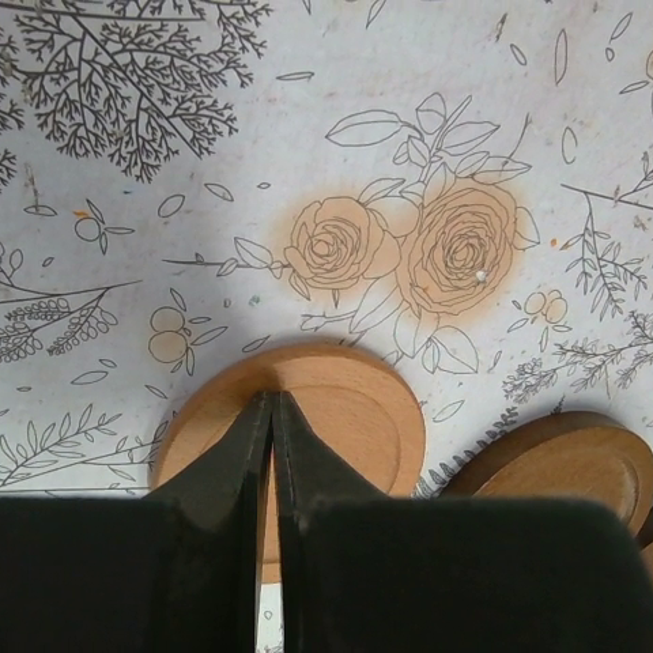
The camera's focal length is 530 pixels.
The coaster @ (358, 407) lies to the gripper's right.
The distance from the camera to the coaster @ (358, 407) is 16.1 cm.
